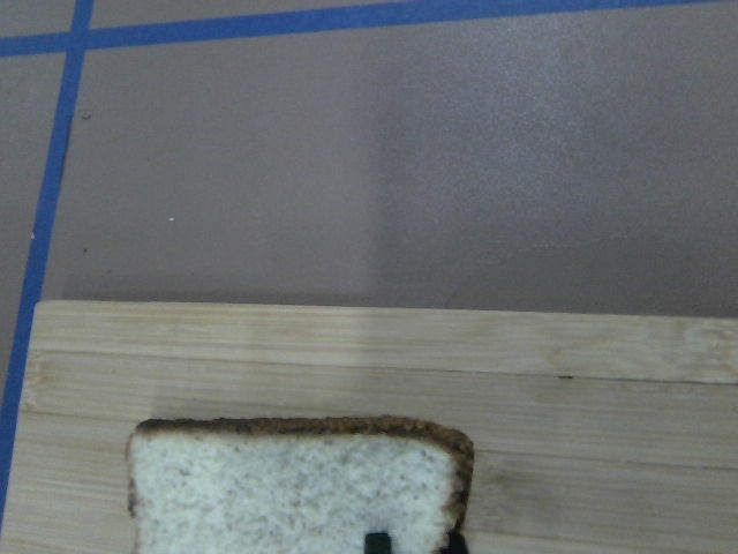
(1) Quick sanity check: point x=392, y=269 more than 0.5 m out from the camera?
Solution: No.
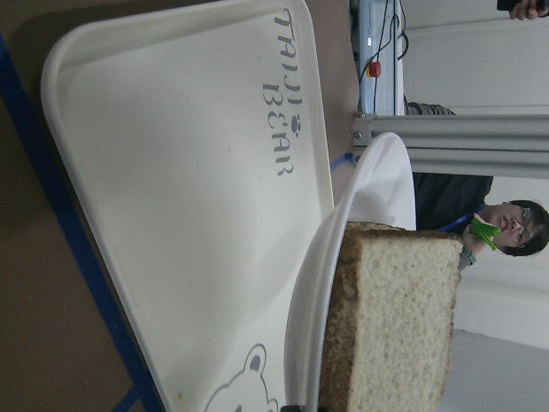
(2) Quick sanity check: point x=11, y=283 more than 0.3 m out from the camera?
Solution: No.
